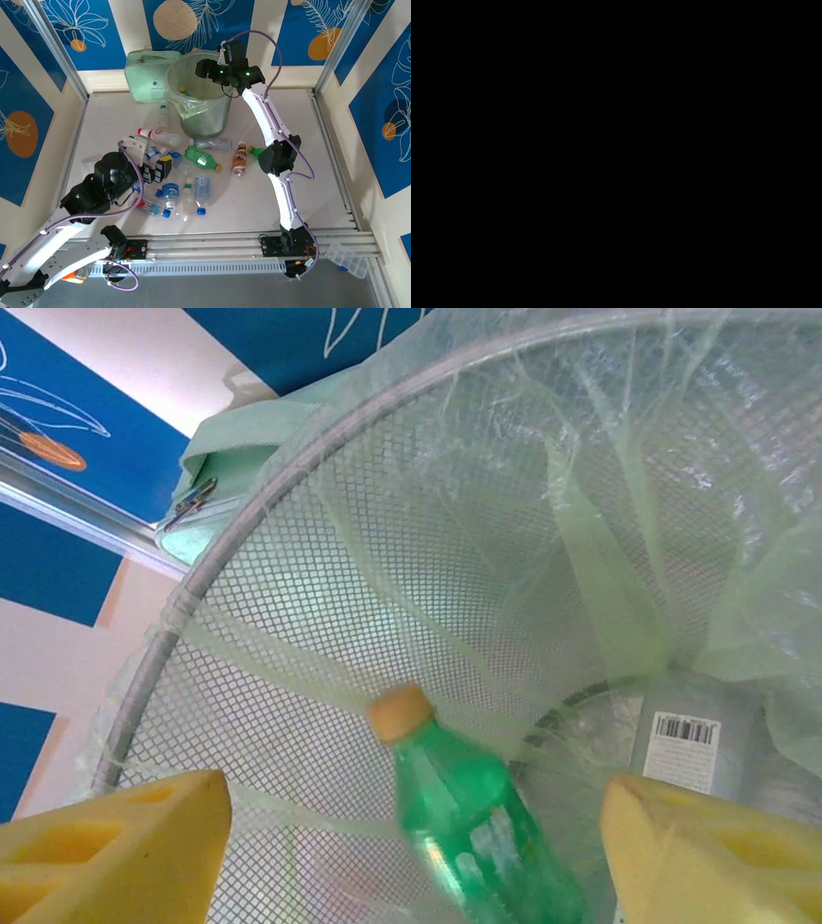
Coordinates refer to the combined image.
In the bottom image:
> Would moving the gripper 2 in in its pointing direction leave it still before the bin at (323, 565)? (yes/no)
Yes.
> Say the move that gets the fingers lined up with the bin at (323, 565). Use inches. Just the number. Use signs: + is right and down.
(-1.4, -0.1)
